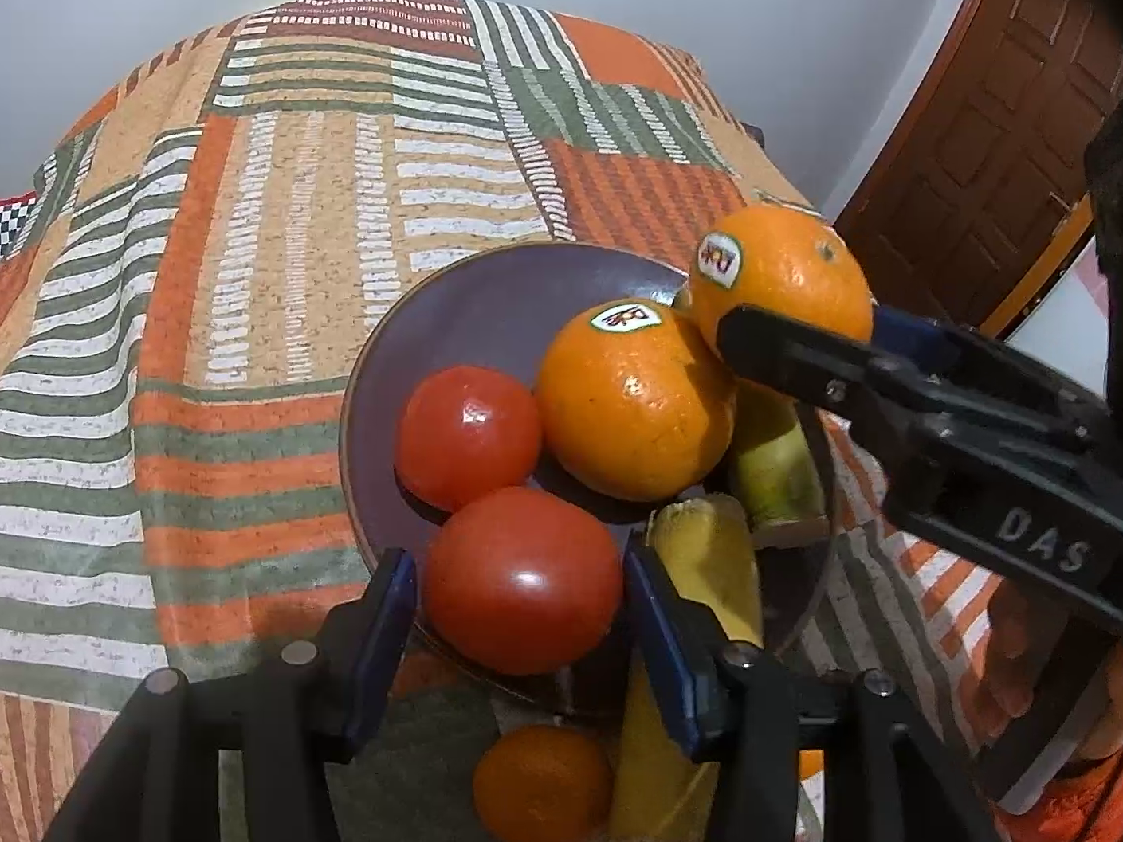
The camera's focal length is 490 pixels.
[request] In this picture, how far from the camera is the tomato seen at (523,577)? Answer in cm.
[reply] Its depth is about 9.8 cm.
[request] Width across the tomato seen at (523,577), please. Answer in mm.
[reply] Something like 44 mm.
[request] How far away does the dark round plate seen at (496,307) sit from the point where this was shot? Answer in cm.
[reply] Roughly 19.4 cm from the viewpoint.
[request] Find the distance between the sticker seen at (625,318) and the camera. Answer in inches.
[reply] About 5.6 in from the camera.
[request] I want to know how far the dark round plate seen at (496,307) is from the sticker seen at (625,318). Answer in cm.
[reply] The distance is about 6.8 cm.
